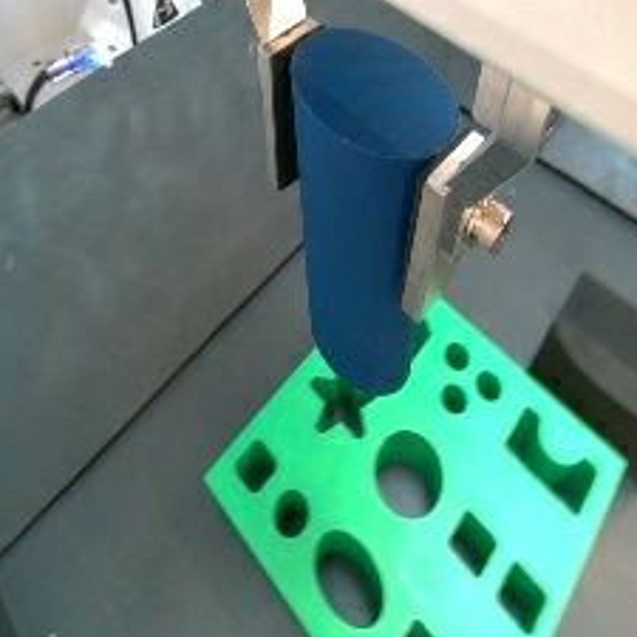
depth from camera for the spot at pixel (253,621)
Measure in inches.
It's about 13.5 inches away.
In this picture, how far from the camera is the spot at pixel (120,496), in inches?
15.4 inches.
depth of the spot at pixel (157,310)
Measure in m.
That's 0.426 meters.
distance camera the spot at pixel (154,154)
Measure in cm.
41.4 centimeters from the camera.
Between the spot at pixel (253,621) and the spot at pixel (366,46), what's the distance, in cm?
I get 32.0 centimeters.
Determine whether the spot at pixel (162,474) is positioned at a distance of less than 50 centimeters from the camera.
yep
